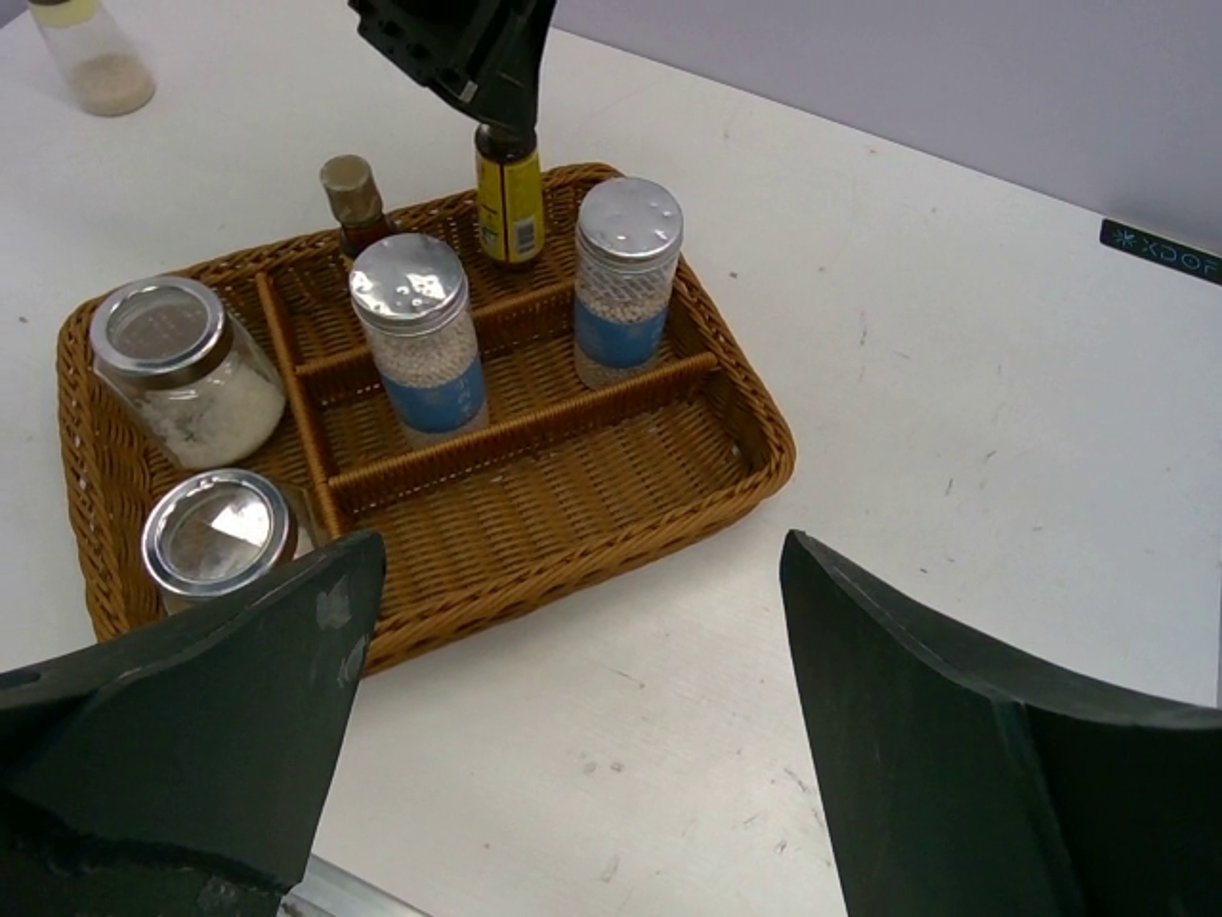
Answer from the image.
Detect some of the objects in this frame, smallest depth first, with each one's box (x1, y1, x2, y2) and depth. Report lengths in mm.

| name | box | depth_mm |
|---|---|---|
| glass jar with silver lid | [141, 468, 328, 613] | 362 |
| shaker with blue label | [349, 233, 489, 449] | 371 |
| glass jar with silver lid | [575, 178, 684, 388] | 398 |
| glass jar with silver lid | [90, 277, 286, 470] | 401 |
| small brown bottle | [321, 155, 395, 262] | 403 |
| small brown bottle | [475, 124, 544, 266] | 458 |
| brown wicker basket | [57, 164, 794, 672] | 494 |
| clear shaker with yellow lid | [27, 0, 157, 117] | 606 |

